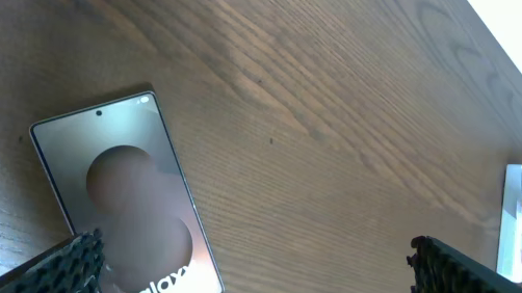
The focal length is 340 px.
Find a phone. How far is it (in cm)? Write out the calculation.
Pixel: (104, 147)
Endpoints: (80, 232), (189, 193)
Size in pixels = sqrt((189 - 80)**2 + (232 - 193)**2) = 116 px
Actual size ~ 7.2 cm
Distance from the camera = focal length * actual size / size in pixels = 340 * 7.2 / 116 = 21.1 cm
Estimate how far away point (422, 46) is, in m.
0.468
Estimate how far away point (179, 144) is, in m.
0.254
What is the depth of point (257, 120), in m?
0.298
